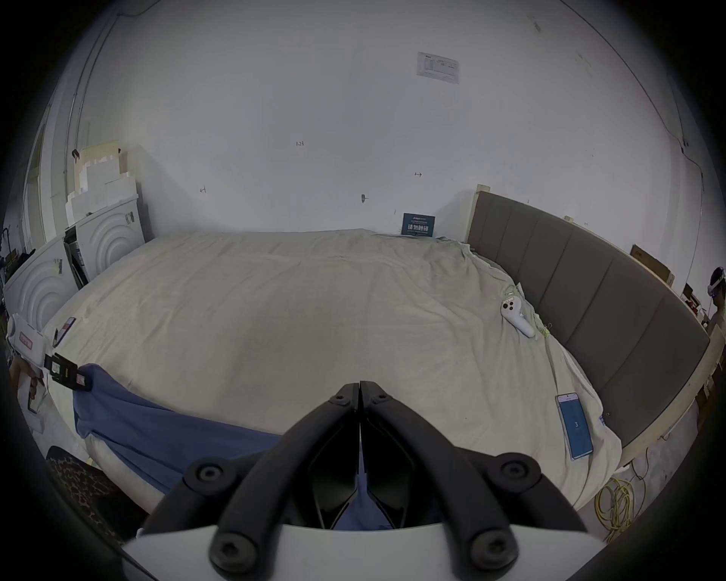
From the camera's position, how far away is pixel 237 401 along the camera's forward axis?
29.2 cm

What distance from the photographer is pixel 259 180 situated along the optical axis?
3.191ft

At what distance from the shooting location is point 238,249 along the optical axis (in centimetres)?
80.8

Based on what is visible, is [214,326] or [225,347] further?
[214,326]

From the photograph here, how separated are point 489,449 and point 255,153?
1.405 meters

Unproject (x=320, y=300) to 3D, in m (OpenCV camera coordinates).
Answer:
(-0.109, 0.023, 0.542)

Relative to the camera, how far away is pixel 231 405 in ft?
0.927

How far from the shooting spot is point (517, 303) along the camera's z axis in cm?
48.5

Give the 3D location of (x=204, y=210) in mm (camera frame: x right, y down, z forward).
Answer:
(-987, -499, 1034)

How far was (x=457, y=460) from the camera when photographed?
0.148ft

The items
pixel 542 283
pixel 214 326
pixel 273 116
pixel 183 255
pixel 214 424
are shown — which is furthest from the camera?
pixel 273 116

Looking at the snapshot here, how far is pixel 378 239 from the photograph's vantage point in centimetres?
97.9

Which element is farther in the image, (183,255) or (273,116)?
(273,116)

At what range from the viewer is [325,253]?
2.575 ft

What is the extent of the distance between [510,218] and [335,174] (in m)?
0.829

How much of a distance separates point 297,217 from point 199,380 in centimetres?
97.4

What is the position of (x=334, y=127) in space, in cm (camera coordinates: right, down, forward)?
(-14.2, -80.2, 85.0)

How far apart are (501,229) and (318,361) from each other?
2.673 feet

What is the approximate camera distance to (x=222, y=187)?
97.5 cm

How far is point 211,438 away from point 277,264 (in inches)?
23.01

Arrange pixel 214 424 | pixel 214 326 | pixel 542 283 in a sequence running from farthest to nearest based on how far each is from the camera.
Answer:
1. pixel 542 283
2. pixel 214 326
3. pixel 214 424

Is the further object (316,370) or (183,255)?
(183,255)

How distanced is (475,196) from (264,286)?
41.96 inches
